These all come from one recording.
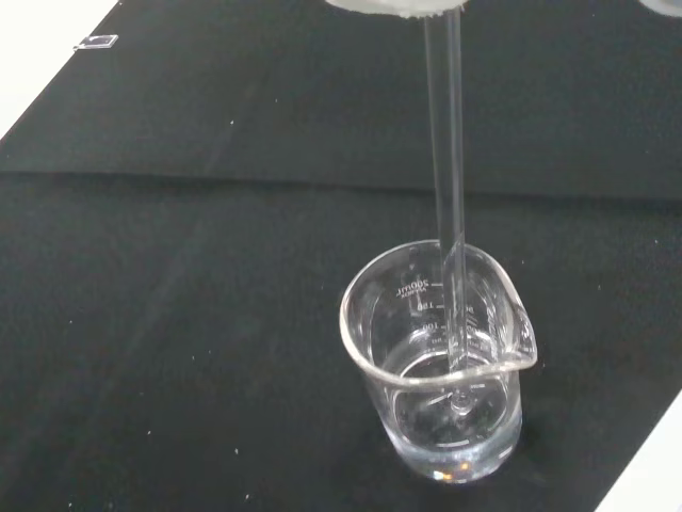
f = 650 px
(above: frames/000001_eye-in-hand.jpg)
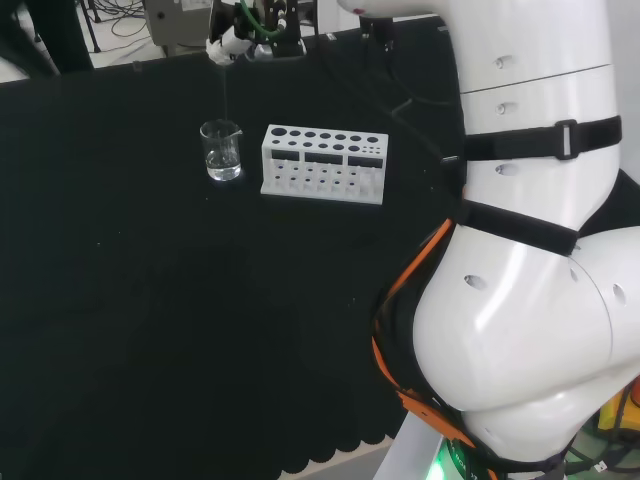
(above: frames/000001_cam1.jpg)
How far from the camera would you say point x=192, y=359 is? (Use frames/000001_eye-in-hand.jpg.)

Approximately 0.376 meters.

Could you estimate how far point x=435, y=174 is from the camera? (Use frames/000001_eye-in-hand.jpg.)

Approximately 0.417 meters.

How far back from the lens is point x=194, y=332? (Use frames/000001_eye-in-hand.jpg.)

Approximately 0.388 meters.

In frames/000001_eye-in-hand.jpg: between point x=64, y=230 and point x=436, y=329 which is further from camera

Point x=64, y=230.

